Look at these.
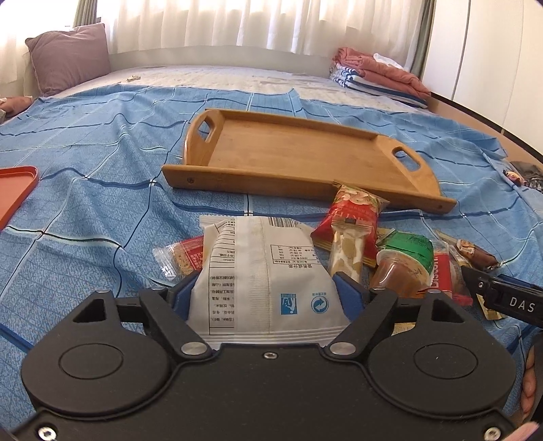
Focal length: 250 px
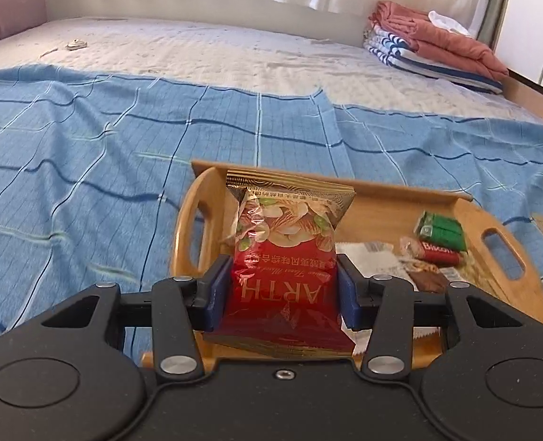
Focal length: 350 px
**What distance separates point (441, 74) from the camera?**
Approximately 1157 mm

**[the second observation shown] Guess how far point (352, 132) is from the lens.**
Approximately 578 mm

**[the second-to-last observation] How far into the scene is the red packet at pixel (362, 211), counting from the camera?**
Approximately 212 mm

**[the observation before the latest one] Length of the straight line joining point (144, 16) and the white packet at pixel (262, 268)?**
Approximately 1806 mm

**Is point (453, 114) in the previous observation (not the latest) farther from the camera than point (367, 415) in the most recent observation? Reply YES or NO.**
YES

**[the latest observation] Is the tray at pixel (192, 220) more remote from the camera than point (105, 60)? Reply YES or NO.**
NO

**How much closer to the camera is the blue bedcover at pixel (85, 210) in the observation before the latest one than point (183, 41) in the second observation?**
815 mm

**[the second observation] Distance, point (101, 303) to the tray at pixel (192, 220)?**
Approximately 209 mm

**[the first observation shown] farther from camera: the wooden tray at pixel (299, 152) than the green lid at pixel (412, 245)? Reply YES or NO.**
YES

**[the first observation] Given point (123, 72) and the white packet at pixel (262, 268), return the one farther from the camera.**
Point (123, 72)

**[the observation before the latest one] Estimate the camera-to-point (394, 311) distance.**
Approximately 83 mm

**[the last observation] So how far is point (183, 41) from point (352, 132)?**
Approximately 722 mm

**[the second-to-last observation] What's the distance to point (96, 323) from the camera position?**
Approximately 60 mm

